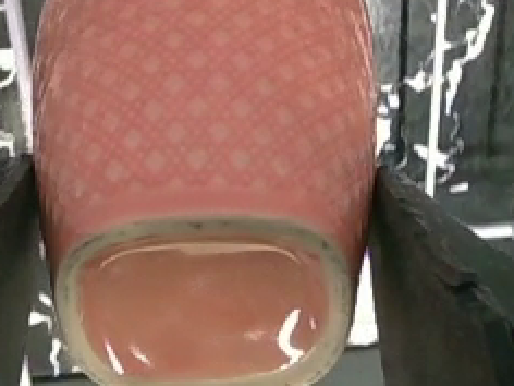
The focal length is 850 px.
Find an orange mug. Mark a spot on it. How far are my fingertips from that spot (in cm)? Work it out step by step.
Where the fingertips would meet: pixel (207, 194), depth: about 14.9 cm
Orange mug: pixel (207, 86), depth: about 12.2 cm
Ahead = object depth - fingertip depth = 12.2 - 14.9 = -2.7 cm
Right of the fingertips: about 0.0 cm
Down from the fingertips: about -1.9 cm
Distance = sqrt(ahead^2 + right^2 + down^2) = sqrt((-2.7)^2 + 0.0^2 + (-1.9)^2) = 3.3 cm
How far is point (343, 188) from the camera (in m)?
0.12
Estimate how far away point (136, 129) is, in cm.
12.1
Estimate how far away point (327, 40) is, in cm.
13.5
